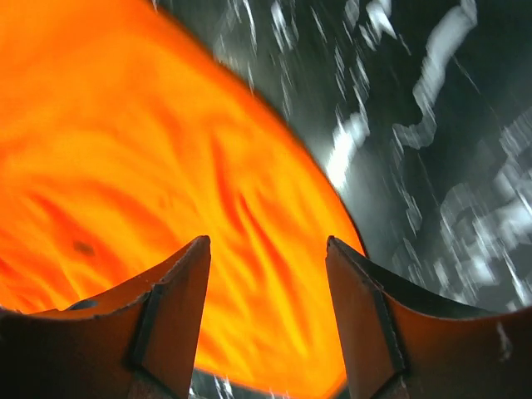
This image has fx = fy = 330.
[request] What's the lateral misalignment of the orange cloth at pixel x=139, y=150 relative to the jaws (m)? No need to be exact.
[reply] The side offset from the fingertips to the orange cloth at pixel x=139, y=150 works out to 0.10 meters to the left.
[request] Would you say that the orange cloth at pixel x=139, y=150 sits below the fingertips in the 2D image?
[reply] No.
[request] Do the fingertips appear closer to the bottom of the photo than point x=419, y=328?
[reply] No.
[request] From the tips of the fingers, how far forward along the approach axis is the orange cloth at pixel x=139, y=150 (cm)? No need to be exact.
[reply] Along the tool axis, the orange cloth at pixel x=139, y=150 sits beyond the tool tip by 11 centimeters.
